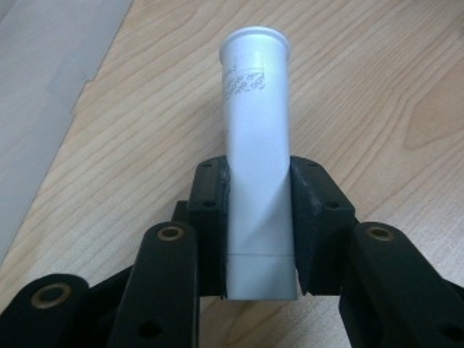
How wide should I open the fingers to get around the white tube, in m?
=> 0.018 metres
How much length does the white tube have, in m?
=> 0.081 metres
